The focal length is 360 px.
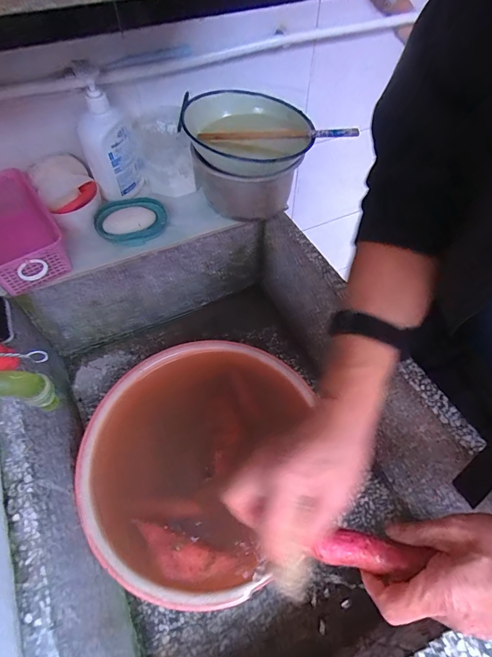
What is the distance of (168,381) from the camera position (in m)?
0.570

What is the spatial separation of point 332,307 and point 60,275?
1.336 feet

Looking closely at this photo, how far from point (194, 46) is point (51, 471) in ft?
2.080

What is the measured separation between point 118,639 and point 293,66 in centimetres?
89.1

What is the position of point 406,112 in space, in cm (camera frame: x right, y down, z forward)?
(13.2, -17.7, 29.5)

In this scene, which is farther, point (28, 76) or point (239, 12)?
point (239, 12)

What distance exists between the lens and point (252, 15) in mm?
568

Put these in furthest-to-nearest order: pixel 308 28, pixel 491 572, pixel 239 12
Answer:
pixel 308 28 → pixel 239 12 → pixel 491 572

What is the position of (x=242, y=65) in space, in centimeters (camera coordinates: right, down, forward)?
(-0.6, -43.3, 59.0)

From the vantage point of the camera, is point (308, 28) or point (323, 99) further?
point (323, 99)

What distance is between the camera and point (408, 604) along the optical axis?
26.2 cm

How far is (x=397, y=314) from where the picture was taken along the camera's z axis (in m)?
0.315

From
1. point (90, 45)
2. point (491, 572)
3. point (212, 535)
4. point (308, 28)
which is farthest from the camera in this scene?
point (308, 28)

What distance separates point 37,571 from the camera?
339 mm

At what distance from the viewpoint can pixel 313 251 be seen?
576mm

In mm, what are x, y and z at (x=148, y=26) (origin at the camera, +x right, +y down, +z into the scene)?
(-136, -421, 500)

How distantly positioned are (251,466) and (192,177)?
1.610 feet

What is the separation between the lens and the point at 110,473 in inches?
19.48

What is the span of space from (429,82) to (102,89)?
44.0cm

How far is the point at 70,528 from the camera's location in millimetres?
414

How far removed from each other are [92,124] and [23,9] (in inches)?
8.24

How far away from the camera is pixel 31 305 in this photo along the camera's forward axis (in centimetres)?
57.9

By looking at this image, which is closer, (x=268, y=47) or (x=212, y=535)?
(x=212, y=535)
